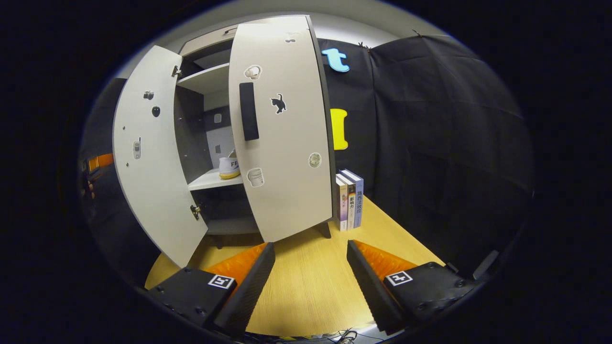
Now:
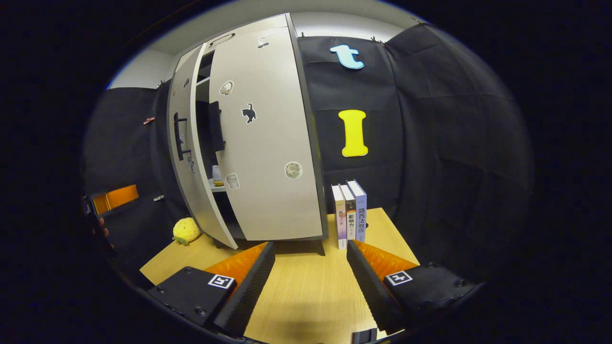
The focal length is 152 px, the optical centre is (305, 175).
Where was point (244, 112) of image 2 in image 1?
[273, 101]
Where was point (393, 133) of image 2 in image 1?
[369, 130]
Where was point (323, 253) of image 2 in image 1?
[329, 235]
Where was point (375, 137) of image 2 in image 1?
[354, 134]
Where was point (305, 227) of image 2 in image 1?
[319, 210]
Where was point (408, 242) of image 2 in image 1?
hidden
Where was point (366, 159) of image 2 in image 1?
[346, 152]
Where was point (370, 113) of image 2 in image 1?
[351, 112]
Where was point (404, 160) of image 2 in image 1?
[377, 153]
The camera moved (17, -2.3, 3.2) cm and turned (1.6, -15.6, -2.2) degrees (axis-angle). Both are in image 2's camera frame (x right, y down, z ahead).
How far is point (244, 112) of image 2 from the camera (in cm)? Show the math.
Same point in image 1: (273, 101)
Lens distortion: too large to triangulate
Depth: about 32.5 cm
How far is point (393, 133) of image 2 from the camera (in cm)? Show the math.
Same point in image 1: (369, 130)
Lens distortion: too large to triangulate
Depth: about 78.3 cm
